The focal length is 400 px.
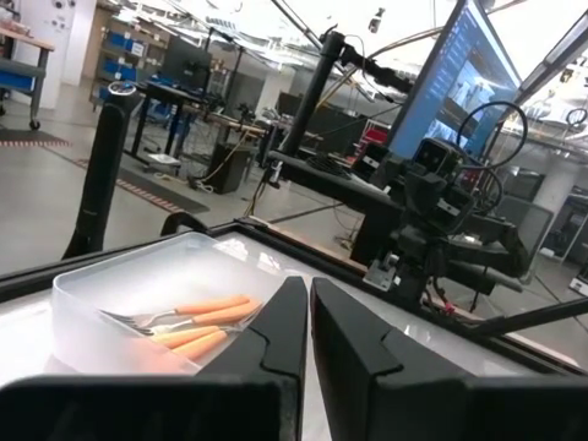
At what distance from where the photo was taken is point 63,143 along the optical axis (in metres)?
4.229

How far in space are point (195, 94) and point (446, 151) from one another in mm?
4390

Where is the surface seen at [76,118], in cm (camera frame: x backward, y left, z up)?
(-522.5, 295.7, 139.0)

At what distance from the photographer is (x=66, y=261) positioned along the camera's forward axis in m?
0.442

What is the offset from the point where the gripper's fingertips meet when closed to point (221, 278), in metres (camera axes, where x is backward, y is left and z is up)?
(-0.429, 0.105, -0.060)

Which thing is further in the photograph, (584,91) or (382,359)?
(584,91)

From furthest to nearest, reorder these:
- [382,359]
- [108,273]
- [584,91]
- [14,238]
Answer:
1. [584,91]
2. [14,238]
3. [108,273]
4. [382,359]

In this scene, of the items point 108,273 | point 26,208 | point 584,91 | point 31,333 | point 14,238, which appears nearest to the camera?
point 31,333

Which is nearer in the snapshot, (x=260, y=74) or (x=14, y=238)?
(x=14, y=238)

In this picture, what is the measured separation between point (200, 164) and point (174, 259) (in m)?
4.707

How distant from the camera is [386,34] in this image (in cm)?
493.0

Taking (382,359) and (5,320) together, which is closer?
(382,359)

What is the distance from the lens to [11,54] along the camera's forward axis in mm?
4156

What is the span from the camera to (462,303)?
0.994 meters

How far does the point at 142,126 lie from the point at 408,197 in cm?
463.8

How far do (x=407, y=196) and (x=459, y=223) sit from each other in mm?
84

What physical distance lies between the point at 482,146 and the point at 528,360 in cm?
86.0

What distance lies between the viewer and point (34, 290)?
1.289 ft

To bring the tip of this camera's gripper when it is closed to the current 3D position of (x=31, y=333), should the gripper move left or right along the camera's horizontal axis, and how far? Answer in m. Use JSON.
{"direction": "left", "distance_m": 0.239}

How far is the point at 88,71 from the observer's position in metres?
5.483

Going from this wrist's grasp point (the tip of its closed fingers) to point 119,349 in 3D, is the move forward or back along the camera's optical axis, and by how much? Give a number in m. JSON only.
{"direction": "forward", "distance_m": 0.198}

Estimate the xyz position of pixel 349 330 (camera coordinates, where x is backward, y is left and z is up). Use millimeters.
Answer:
(-74, -10, -20)

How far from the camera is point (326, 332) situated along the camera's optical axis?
8.4 centimetres

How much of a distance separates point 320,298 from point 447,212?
536mm

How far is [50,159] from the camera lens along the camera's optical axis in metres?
3.640

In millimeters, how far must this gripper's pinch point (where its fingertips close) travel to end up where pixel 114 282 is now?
375

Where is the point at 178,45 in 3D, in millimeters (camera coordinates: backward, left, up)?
(-4278, 1270, 1909)
